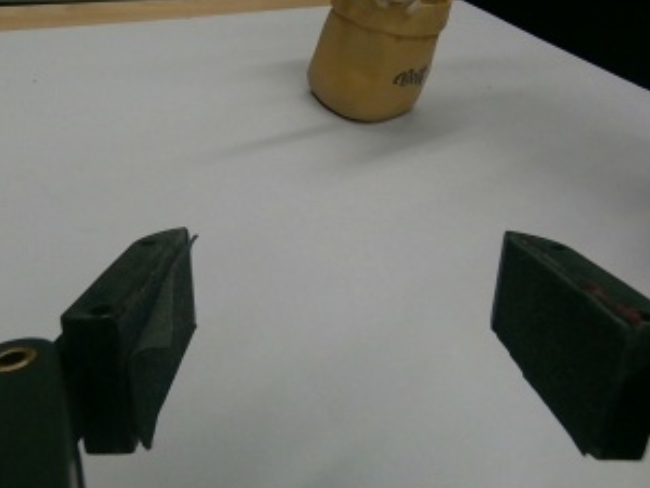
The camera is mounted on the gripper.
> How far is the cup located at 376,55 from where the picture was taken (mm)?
289 millimetres
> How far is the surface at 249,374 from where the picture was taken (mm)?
169 millimetres
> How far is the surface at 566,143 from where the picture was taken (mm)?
369 millimetres
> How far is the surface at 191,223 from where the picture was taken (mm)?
218 millimetres
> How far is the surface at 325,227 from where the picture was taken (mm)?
236 millimetres
